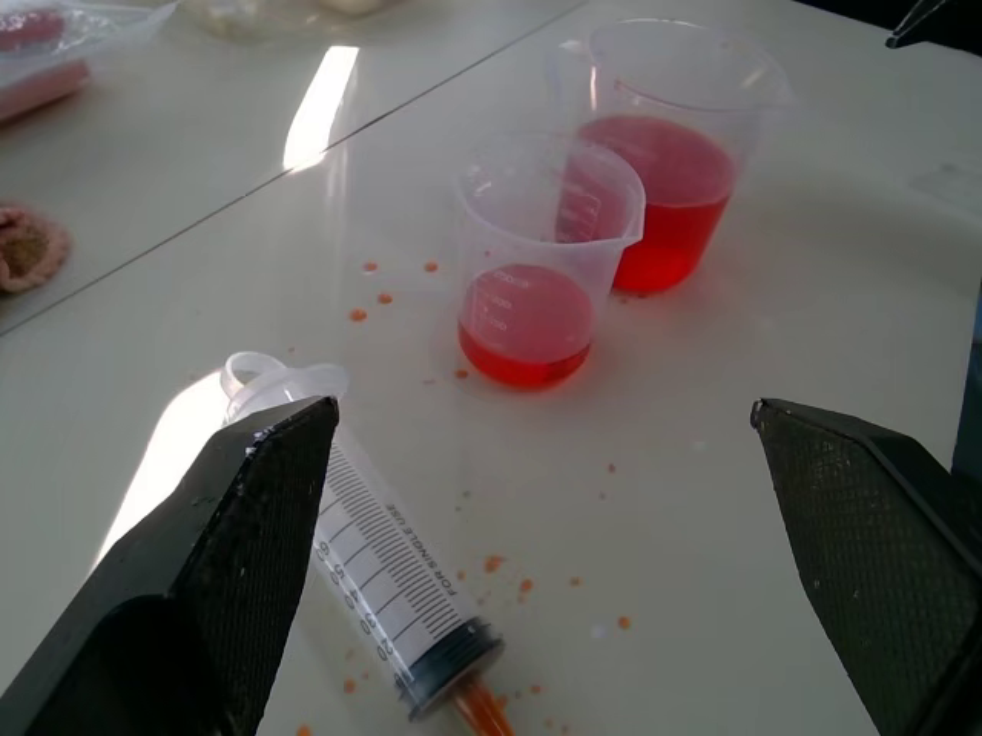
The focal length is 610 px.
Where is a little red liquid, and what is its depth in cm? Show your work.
Location: (527, 315)
Endpoints: (459, 325), (591, 325)
Apparent span = 591 - 459 = 132 px
Physical span: about 5.9 cm
Depth = focal length * physical span / apparent span = 610 * 5.9 / 132 = 27.3 cm
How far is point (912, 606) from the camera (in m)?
0.065
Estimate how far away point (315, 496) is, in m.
0.090
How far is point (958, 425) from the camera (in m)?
0.286
